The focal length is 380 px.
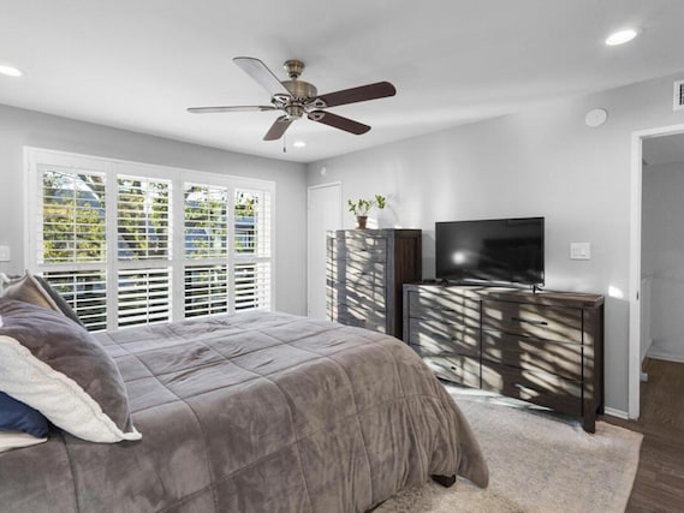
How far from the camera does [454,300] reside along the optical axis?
3455 millimetres

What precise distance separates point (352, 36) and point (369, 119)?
1.48 meters

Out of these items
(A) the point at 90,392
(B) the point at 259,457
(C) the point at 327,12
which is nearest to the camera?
(A) the point at 90,392

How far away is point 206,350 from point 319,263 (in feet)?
11.9

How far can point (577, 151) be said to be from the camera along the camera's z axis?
127 inches

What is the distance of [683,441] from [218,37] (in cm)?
400

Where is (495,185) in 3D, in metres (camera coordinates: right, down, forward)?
(1.49, -0.69, 3.73)

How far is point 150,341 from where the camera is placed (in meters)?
2.11

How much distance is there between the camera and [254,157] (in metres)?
5.02

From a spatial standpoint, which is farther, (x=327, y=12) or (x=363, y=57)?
(x=363, y=57)

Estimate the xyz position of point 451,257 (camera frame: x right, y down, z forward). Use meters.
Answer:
(1.08, 0.01, 3.78)

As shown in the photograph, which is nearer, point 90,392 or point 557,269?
point 90,392

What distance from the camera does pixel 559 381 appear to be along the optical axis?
288 cm

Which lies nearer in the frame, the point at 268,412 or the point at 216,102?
the point at 268,412

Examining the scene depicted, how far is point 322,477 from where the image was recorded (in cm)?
151

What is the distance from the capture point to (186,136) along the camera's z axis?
413 cm

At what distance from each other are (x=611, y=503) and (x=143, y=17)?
356 cm

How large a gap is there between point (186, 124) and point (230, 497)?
138 inches

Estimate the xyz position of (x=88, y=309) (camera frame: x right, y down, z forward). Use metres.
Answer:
(-2.51, 0.52, 3.60)

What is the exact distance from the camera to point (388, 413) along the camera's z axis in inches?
72.9

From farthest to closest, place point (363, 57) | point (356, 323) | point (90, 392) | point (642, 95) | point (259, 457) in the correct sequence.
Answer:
point (356, 323) > point (642, 95) > point (363, 57) > point (259, 457) > point (90, 392)

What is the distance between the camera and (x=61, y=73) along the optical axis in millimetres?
2595

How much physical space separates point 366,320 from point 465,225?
4.82 ft
